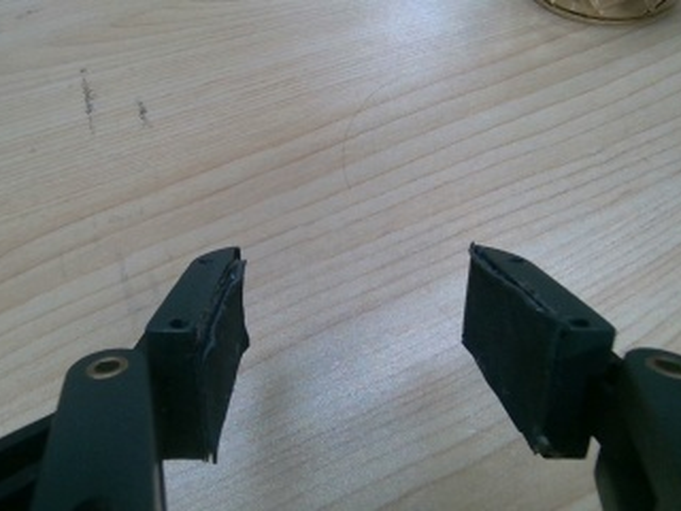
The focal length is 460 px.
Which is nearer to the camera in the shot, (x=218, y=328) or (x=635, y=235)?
(x=218, y=328)

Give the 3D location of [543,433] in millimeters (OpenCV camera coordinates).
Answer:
(33, 29, 78)

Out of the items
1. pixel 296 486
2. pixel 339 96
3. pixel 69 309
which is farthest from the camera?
pixel 339 96

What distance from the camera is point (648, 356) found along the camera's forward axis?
71mm

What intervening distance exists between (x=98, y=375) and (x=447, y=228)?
0.388 feet

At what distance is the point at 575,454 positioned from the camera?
0.257 feet

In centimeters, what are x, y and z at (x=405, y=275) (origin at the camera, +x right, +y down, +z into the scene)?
(2.0, 0.6, 14.8)

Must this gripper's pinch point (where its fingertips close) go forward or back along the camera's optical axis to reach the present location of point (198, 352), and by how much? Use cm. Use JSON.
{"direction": "back", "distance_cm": 4.3}

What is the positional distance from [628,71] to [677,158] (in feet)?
0.148

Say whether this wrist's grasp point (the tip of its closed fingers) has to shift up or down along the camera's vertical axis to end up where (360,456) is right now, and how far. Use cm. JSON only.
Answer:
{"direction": "down", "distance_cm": 4.5}

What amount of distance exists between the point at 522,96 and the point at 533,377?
0.139m

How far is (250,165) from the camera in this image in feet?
0.553

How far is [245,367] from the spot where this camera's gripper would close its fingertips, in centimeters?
4.3

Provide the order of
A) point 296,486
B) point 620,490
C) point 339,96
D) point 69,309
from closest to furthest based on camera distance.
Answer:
point 620,490, point 296,486, point 69,309, point 339,96

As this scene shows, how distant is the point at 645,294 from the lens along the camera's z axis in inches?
5.71

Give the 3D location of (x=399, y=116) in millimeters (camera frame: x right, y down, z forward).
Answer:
(22, -54, 180)

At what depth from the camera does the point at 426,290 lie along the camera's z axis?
0.476 feet

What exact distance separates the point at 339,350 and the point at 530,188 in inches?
3.45

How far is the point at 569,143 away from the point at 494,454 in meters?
0.114

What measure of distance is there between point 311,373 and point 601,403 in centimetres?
7.7

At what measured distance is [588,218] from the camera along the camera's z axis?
0.158 meters

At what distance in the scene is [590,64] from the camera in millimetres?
194

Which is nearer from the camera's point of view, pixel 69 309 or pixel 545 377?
pixel 545 377

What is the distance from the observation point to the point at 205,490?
0.385ft

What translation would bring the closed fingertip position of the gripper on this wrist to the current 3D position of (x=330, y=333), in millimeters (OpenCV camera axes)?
(-4, 16, 24)

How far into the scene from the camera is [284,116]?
0.180 m

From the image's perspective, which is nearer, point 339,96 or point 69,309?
point 69,309
